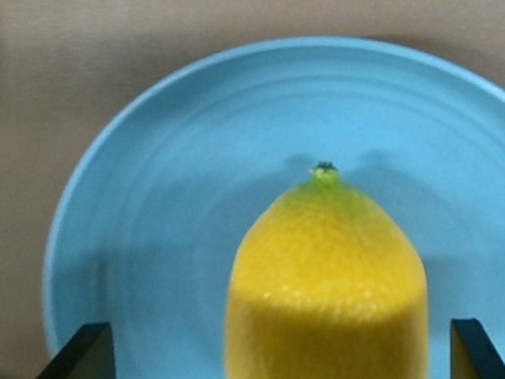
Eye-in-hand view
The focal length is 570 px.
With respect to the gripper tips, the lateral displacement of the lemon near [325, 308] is 1.2 centimeters to the right.
